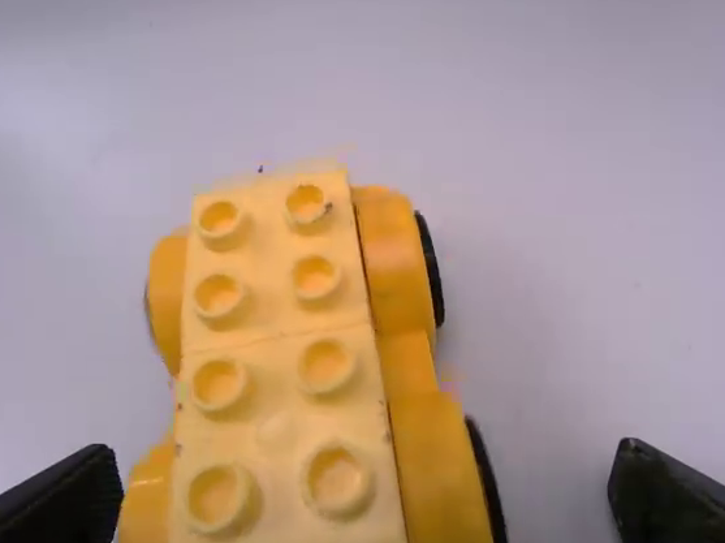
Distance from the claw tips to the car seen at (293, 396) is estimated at 2.8 cm.
